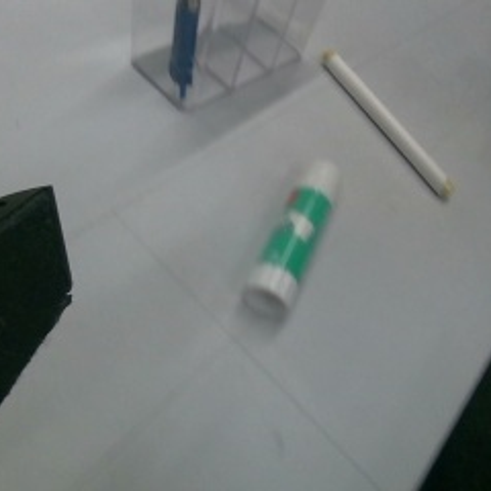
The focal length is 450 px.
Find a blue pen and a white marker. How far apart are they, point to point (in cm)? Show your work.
Blue pen: at (181, 62), depth ≈ 26.2 cm
White marker: at (346, 78), depth ≈ 33.8 cm
Gap in the image plane ≈ 11.5 cm
Depth gap = 33.8 − 26.2 = 7.6 cm
Distance = √(gap in the image plane² + depth gap²) = √(11.5² + 7.6²) = 13.8 cm
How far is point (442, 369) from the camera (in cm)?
23.9
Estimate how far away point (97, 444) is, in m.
0.177
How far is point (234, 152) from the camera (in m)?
0.279
